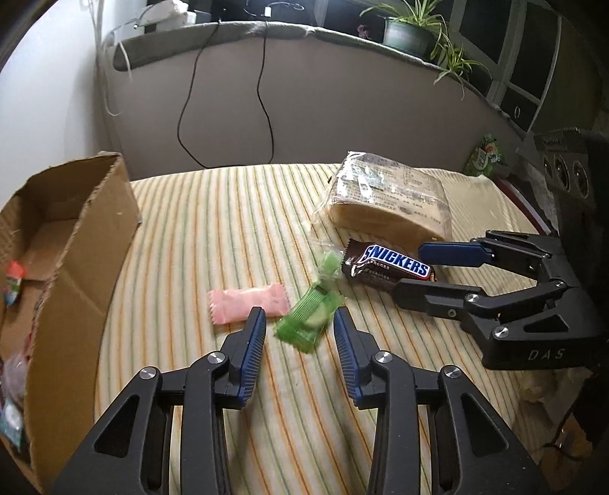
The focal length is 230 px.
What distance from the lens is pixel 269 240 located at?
0.174 metres

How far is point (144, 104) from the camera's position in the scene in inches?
13.30

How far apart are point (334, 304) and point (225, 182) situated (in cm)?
15.0

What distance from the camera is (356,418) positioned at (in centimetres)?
10.2

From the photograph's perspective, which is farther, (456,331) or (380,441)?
(456,331)

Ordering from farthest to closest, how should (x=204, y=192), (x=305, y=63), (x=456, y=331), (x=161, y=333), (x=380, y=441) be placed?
(x=305, y=63)
(x=204, y=192)
(x=456, y=331)
(x=161, y=333)
(x=380, y=441)

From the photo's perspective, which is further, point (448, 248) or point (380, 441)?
point (448, 248)

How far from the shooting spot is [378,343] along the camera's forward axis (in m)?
0.134

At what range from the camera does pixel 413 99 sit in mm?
483

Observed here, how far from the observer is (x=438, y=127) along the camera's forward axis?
56.9 cm

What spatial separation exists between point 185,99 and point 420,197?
0.472 metres

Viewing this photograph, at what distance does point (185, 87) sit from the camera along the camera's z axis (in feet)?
1.135

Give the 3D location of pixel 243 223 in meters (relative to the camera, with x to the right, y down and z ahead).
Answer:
(-0.044, -0.023, 0.181)

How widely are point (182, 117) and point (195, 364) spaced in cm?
50.4

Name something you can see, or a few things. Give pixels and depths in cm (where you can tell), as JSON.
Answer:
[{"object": "green candy packet", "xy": [308, 320], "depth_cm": 13.4}, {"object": "green bag", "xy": [483, 156], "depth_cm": 61.6}, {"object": "pink packet", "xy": [247, 304]}, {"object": "cardboard box", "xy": [88, 236]}, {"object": "potted plant", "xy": [407, 34]}]

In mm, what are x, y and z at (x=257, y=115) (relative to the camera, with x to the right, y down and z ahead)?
(-95, -307, 453)

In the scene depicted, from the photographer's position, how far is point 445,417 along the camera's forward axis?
50mm

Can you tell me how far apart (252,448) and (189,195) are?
20.1cm
